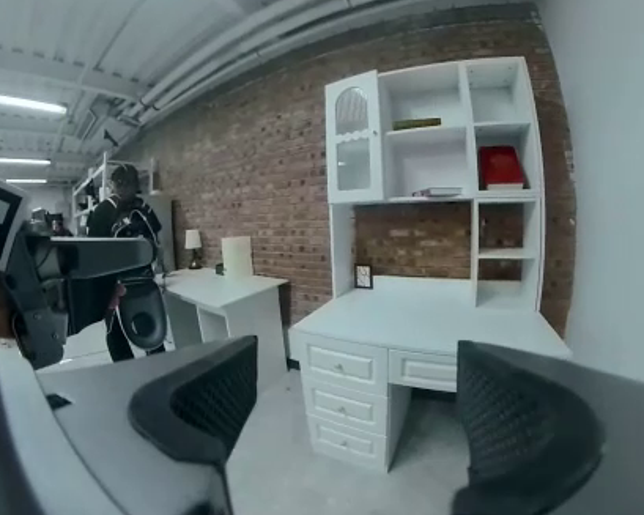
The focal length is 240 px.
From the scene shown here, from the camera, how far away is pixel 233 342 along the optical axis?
0.286ft

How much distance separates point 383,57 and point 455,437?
2.299 m

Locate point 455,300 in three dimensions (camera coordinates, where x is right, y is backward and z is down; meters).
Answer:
(0.657, -1.074, 0.226)

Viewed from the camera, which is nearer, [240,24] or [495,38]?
[495,38]

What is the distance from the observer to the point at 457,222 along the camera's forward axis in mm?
1171

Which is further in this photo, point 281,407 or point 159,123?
point 159,123

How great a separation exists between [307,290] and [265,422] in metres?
0.909

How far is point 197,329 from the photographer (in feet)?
6.663

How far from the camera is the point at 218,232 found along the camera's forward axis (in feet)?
7.048

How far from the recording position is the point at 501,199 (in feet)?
2.639

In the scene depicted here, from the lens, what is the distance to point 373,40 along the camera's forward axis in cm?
117.8

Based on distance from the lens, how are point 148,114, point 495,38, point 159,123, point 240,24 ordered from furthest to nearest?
point 159,123, point 148,114, point 240,24, point 495,38

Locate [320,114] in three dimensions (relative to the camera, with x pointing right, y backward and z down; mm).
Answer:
(-31, -1462, -975)

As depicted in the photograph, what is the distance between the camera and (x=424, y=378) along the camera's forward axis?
74.8 cm

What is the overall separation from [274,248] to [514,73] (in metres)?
1.862

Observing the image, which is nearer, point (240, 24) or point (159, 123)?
point (240, 24)

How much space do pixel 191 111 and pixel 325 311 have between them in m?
2.552

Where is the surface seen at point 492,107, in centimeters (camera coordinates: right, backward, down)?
(87.5, -90.2, -77.1)

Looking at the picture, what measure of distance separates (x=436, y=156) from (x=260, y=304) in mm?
1410

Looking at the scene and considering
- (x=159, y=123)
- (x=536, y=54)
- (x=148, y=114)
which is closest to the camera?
(x=536, y=54)

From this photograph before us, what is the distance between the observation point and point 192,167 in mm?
2239

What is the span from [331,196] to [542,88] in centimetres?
135.1

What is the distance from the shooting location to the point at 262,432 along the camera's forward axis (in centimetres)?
126.1
